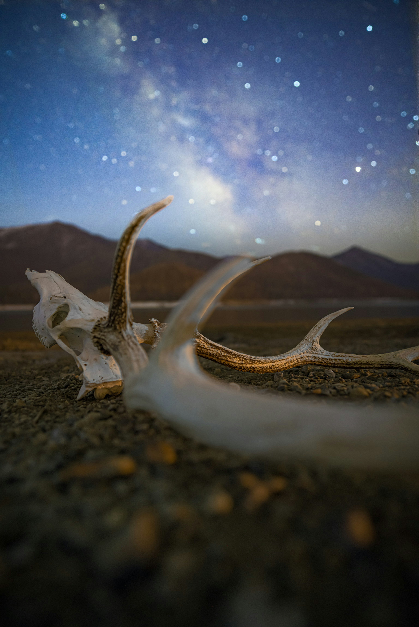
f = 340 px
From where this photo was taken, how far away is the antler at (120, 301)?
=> Around 0.472 m.
